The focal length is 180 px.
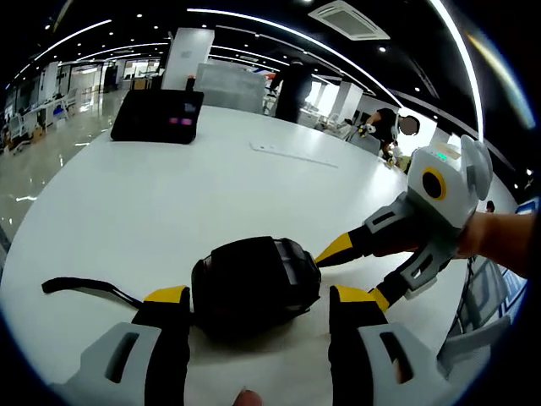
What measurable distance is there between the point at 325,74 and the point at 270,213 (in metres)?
7.059

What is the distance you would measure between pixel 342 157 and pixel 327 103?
19.900 ft

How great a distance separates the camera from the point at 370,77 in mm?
3341

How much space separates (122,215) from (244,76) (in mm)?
1140

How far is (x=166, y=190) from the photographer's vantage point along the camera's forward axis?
0.809 feet

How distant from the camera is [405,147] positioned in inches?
145.13

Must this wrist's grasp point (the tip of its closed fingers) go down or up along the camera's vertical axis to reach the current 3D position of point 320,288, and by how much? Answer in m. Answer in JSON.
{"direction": "down", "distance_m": 0.037}

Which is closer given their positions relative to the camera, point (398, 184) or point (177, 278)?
point (177, 278)

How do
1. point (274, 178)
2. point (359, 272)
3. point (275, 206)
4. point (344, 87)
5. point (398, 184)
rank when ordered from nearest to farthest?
point (359, 272)
point (275, 206)
point (274, 178)
point (398, 184)
point (344, 87)

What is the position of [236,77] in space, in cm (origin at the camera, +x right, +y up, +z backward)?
(-18.7, 81.8, -91.5)

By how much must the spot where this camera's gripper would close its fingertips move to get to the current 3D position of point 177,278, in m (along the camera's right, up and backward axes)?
(-0.090, -0.012, -0.035)

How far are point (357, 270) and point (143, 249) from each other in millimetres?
280

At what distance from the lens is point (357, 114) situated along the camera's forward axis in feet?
16.721

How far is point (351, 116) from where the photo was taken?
5.055 m

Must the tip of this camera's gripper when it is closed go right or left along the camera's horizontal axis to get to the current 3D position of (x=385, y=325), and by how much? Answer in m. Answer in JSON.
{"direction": "right", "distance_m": 0.051}

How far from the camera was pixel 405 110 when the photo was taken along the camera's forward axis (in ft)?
12.019

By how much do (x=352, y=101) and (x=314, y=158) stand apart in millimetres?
5954

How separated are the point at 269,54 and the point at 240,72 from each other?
537.2 centimetres

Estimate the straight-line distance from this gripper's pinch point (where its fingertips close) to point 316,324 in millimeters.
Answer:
88

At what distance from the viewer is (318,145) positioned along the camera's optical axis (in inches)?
29.49

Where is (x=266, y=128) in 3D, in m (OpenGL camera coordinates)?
(0.004, 0.333, -0.724)

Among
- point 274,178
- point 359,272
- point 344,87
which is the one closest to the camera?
point 359,272

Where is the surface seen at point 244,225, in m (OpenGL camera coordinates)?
(-0.028, -0.026, -0.240)

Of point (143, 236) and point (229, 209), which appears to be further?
point (229, 209)

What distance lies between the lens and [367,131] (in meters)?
1.218

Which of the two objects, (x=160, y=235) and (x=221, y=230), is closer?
(x=160, y=235)

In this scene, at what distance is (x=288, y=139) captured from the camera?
66.6 centimetres
